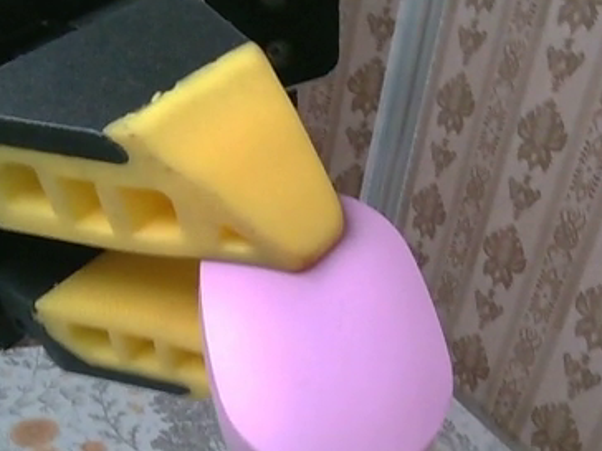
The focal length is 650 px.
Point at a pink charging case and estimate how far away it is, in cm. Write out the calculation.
Location: (329, 367)
Opposite edges: (216, 414), (435, 311)
Span in the image = √((435 − 216)² + (414 − 311)²) = 242 px
Real span ≈ 4.1 cm
Depth = focal length × real span / span in the image = 650 × 4.1 / 242 = 11.0 cm
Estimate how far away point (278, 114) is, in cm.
11.2
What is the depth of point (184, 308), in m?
0.133
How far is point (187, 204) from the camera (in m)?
0.106
